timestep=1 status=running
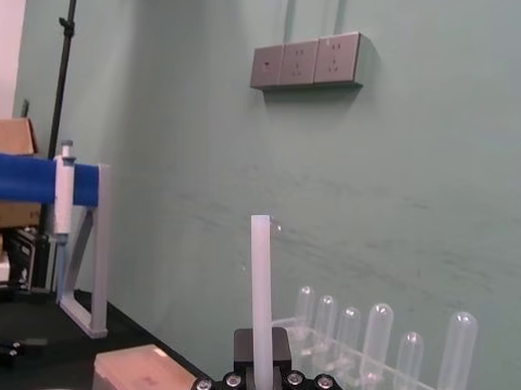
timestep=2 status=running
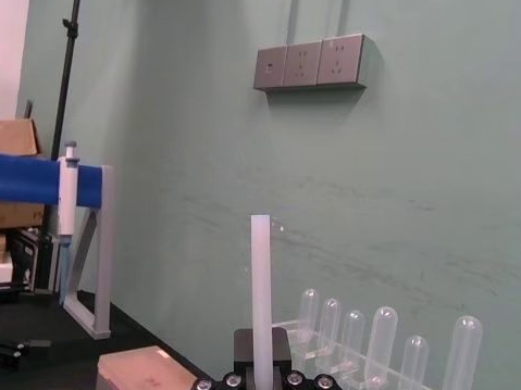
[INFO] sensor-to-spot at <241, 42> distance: 103.7 cm
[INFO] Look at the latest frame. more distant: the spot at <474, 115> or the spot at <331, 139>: the spot at <331, 139>
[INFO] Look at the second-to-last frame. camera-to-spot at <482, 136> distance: 64.6 cm
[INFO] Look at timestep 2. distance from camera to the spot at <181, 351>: 111.1 cm
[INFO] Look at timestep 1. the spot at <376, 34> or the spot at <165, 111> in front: the spot at <376, 34>
